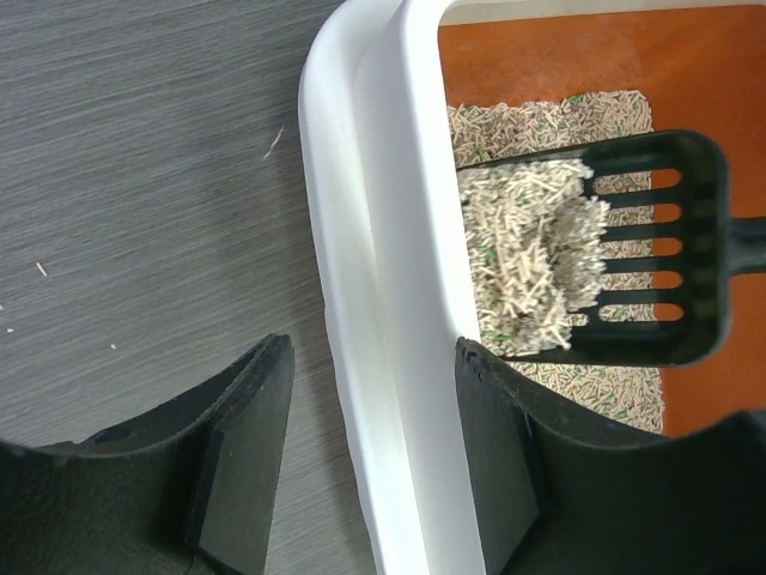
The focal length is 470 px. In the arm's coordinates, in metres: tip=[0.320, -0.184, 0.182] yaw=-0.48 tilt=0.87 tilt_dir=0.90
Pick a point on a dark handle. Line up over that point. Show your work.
Dark handle: at (748, 230)
Spot straight below the gripper: (352, 332)
Gap right in the picture ≈ 0.156 m
Gap up in the picture ≈ 0.041 m
Picture right, in the arm's axes = (cos(yaw), sin(yaw)) = (cos(-0.48), sin(-0.48)) = (0.887, -0.462)
Picture up, in the arm's axes = (-sin(yaw), cos(yaw)) = (0.462, 0.887)
Move = gap right × picture right + gap up × picture up = 0.156 × (0.887, -0.462) + 0.041 × (0.462, 0.887) = (0.157, -0.036) m
New position = tip + move = (0.320, -0.184) + (0.157, -0.036) = (0.477, -0.220) m
Distance to move = √(0.157² + (-0.036)²) = 0.161 m
Already lined up (within 0.02 m)? 0.161 ≥ 0.02, so no
